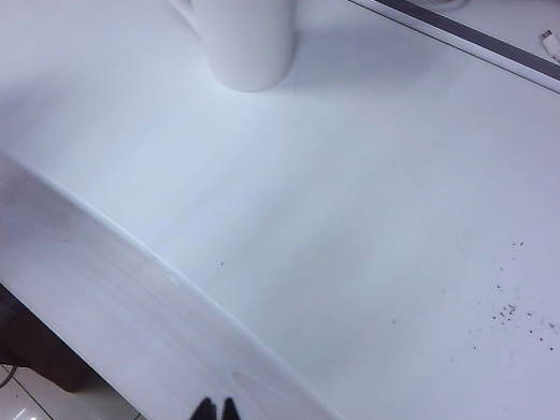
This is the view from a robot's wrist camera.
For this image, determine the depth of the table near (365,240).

About 32.5 cm.

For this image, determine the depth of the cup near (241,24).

About 34.0 cm.

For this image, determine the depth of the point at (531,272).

About 31.3 cm.

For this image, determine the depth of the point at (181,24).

About 45.2 cm.

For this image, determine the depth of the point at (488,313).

About 29.8 cm.

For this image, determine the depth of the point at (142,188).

About 35.0 cm.

